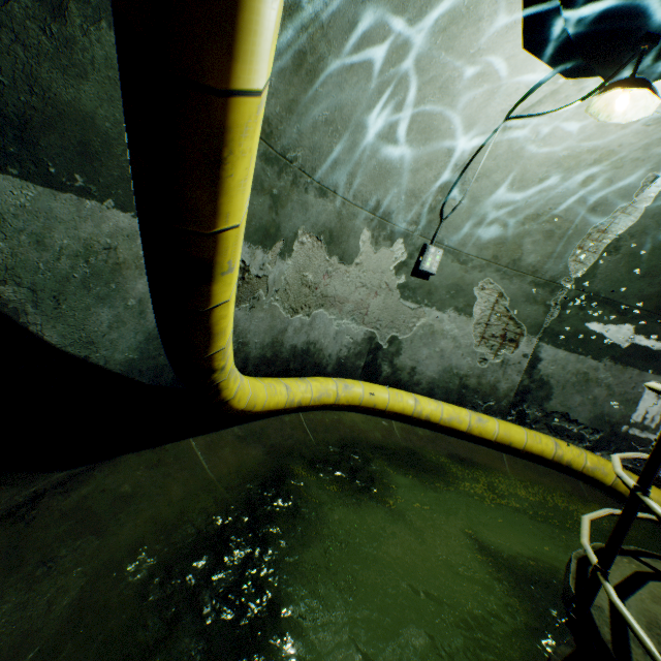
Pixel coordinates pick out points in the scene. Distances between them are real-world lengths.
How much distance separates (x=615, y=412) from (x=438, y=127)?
5.45 m

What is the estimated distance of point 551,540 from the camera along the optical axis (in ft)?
13.4

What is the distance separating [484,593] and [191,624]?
2.51m

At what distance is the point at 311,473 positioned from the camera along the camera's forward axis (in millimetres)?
3668

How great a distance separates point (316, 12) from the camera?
2.41m

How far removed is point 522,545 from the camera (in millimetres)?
3797

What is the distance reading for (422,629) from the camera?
8.03 feet

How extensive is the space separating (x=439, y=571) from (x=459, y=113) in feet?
15.5

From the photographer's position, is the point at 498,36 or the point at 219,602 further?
the point at 498,36

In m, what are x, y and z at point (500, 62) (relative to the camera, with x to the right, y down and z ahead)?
(1.63, -2.57, 3.17)

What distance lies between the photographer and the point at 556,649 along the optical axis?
2.28 m

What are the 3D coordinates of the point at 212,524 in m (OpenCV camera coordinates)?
(-0.93, 1.52, 2.59)

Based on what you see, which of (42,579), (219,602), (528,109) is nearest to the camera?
(42,579)

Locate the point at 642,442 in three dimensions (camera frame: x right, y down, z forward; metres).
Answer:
(5.31, 1.90, 5.61)

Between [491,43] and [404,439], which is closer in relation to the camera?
[491,43]

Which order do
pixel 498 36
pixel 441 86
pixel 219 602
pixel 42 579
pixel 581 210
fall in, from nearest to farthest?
1. pixel 42 579
2. pixel 219 602
3. pixel 498 36
4. pixel 441 86
5. pixel 581 210

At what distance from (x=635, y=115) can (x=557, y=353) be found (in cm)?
376

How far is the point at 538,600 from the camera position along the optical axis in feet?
10.1

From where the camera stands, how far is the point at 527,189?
178 inches

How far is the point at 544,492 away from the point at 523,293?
3.04 metres

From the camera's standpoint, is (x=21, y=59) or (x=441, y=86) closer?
(x=21, y=59)

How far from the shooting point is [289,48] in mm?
2521

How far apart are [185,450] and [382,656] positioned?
2145 mm
